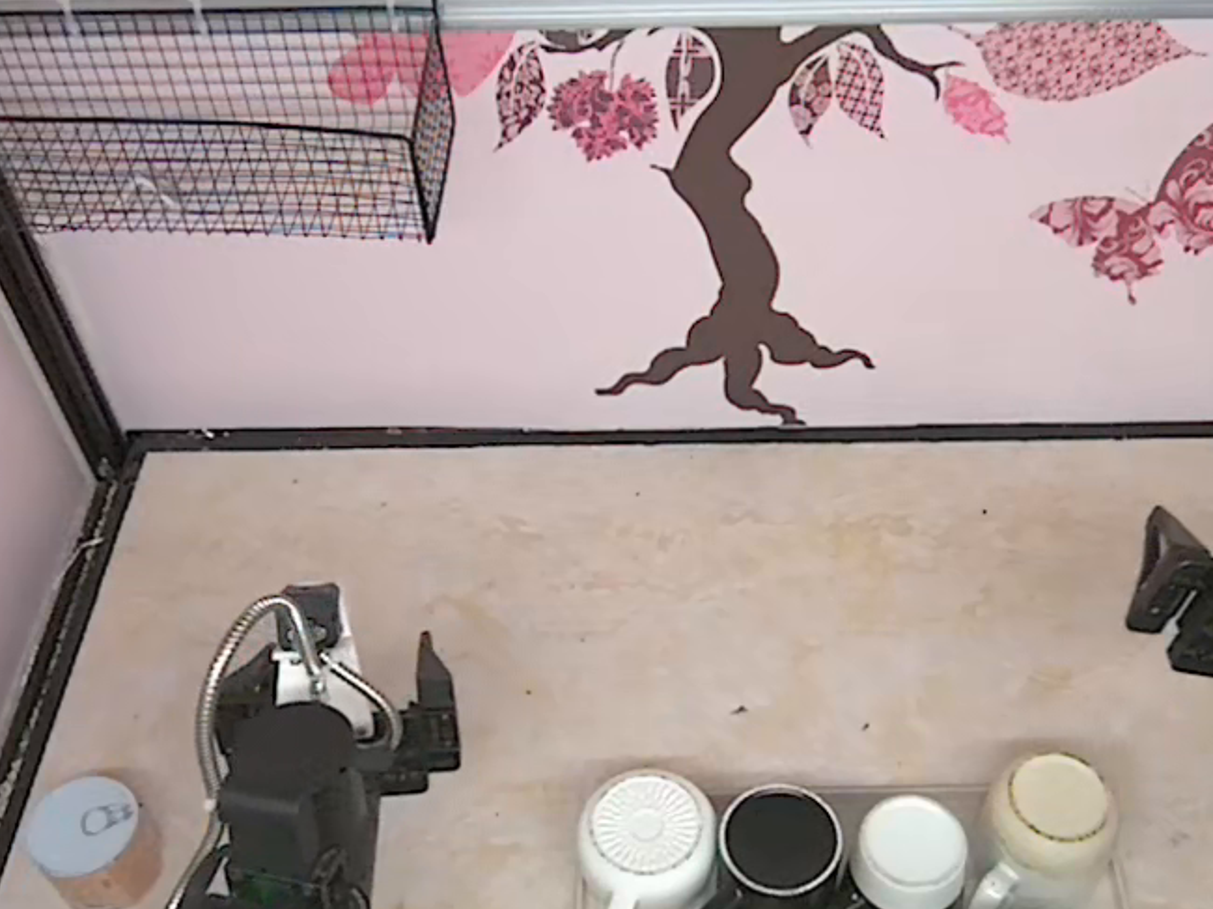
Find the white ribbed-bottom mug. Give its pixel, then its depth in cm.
(648, 840), 88.0 cm
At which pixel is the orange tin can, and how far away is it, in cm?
(90, 837), 91.9 cm
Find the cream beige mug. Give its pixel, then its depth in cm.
(1049, 814), 88.9 cm
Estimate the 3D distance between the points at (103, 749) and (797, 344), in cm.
66.6
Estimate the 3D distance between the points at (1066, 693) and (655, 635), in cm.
32.9
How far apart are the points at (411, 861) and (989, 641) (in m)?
0.48
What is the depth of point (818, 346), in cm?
122.1
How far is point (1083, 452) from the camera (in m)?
1.23
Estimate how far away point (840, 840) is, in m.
0.87
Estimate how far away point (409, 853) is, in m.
0.98
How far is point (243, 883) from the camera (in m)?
0.66
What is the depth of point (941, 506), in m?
1.19
